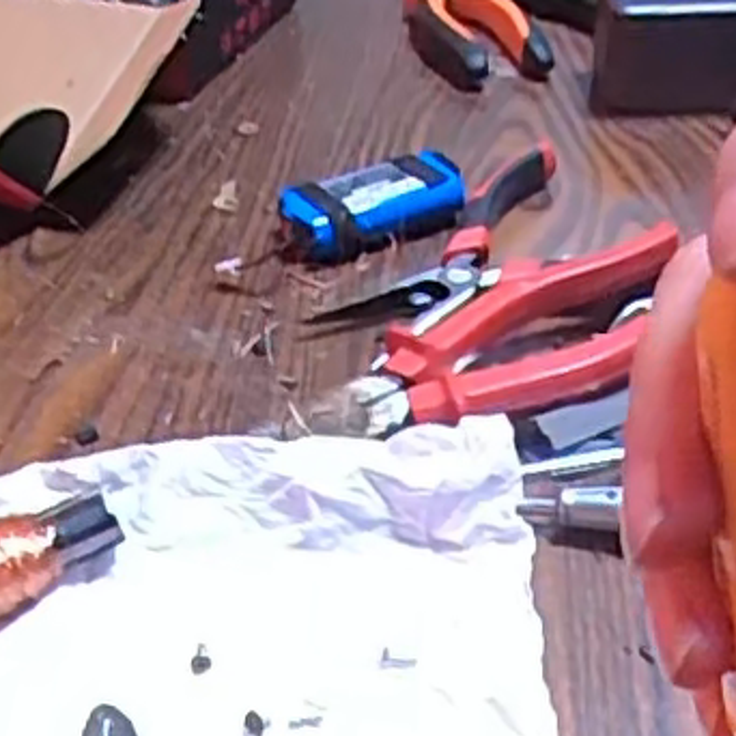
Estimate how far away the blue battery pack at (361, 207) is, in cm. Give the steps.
Edge pixels: (284, 233), (465, 182)
Actual size ≈ 7.5 cm
Size in pixels = √((465 − 284)² + (233 − 182)²) = 188 px
Focal length ≈ 1260 px
Depth = focal length × actual size ÷ size in pixels = 1260 × 7.5 ÷ 188 = 50.3 cm
